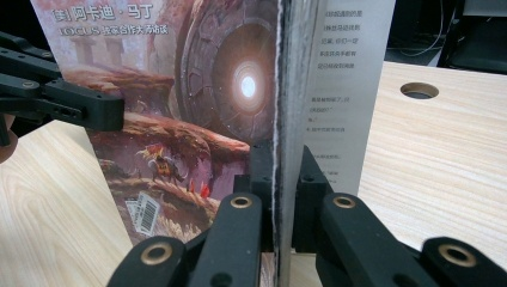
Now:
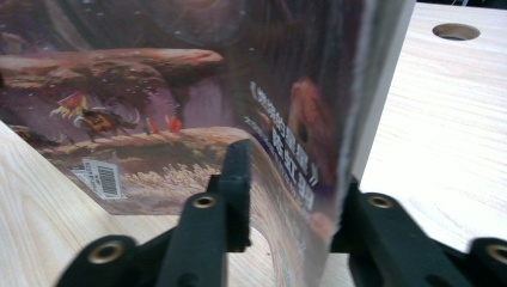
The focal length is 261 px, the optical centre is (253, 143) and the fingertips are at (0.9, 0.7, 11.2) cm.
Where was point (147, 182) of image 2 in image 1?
[172, 231]
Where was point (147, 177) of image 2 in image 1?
[173, 227]
